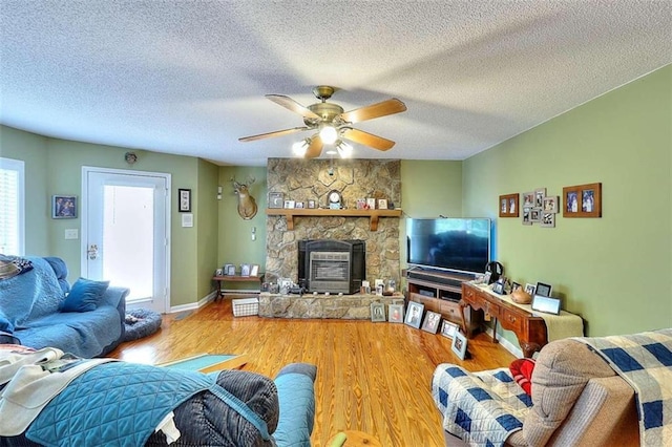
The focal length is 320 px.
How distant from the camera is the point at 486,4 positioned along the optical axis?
136cm

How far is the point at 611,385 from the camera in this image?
1.05 meters

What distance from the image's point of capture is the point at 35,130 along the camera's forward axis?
349 centimetres

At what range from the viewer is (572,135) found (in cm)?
266

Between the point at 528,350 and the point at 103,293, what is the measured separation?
4.04 metres

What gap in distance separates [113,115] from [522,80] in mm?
3364

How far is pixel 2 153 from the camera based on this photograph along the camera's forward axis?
328cm

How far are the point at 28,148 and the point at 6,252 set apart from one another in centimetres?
117

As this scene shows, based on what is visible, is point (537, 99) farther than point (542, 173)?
No

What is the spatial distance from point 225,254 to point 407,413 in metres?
4.21

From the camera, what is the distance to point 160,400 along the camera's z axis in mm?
621

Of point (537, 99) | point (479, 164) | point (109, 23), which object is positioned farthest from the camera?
point (479, 164)

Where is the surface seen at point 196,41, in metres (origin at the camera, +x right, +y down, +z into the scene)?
(-0.72, -0.95, 1.65)

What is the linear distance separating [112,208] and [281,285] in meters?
2.52

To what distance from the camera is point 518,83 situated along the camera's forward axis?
2.13 metres

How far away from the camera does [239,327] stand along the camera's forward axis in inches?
163

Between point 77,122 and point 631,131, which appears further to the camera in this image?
point 77,122

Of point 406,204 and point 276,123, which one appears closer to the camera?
point 276,123

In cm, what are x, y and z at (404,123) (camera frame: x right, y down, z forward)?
(66, -96, 305)

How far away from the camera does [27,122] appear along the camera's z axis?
124 inches

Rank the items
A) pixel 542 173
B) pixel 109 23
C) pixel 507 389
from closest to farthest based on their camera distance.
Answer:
pixel 109 23, pixel 507 389, pixel 542 173

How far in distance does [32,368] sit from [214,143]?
11.7 feet

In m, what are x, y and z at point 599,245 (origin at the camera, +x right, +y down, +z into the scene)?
(1.97, 0.16, 2.38)
